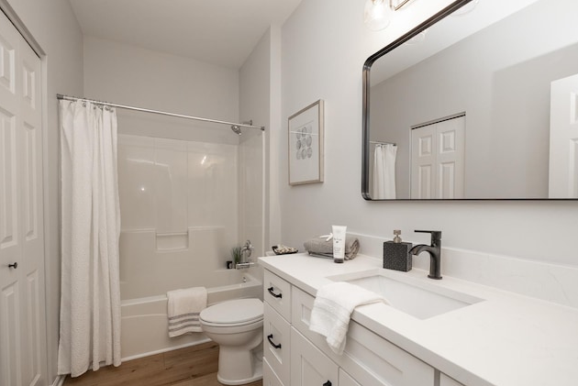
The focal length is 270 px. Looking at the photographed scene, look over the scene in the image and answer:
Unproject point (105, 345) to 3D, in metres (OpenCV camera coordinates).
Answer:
(-1.28, 1.06, 1.90)

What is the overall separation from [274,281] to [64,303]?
152 centimetres

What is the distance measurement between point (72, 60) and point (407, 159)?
2539 mm

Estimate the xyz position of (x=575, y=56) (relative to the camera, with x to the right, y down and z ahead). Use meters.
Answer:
(0.77, -0.37, 0.73)

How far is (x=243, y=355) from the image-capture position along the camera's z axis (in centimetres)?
177

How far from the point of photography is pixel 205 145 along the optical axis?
2.92m

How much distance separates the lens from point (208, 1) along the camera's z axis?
2.02 meters

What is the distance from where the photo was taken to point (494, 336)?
1.89ft

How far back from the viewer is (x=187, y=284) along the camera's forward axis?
107 inches

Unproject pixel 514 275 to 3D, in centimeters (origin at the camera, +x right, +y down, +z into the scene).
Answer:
(69, 25, 83)

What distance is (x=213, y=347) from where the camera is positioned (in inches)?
85.1

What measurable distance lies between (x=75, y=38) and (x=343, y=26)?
7.07ft

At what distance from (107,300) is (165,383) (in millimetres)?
679

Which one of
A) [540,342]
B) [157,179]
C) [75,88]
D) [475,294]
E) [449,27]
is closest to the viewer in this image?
[540,342]

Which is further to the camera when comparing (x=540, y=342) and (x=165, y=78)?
(x=165, y=78)

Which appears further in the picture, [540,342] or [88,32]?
[88,32]

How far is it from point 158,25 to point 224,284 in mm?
2434

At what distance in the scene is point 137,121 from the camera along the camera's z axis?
8.74 feet

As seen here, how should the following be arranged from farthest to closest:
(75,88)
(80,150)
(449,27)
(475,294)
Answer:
(75,88)
(80,150)
(449,27)
(475,294)

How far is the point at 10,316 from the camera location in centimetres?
121

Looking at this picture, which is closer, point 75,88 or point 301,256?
point 301,256

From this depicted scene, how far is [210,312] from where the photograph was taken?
183 cm

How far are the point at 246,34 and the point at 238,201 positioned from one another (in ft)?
5.32
